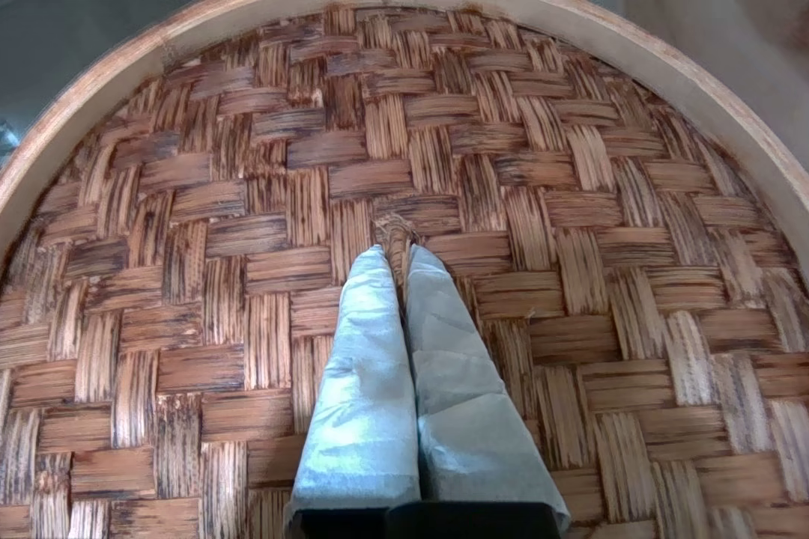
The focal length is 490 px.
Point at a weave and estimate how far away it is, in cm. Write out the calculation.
Position in the image: (210, 299)
Edge pixels: (4, 271), (797, 274)
Span in pixels = √((797 − 4)² + (274 − 271)²) = 793 px
Physical span ≈ 25.7 cm
Distance = focal length × physical span ÷ span in pixels = 490 × 25.7 ÷ 793 = 15.9 cm
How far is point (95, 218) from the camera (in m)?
0.170
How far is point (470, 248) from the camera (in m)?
0.157
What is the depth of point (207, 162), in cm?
17.7
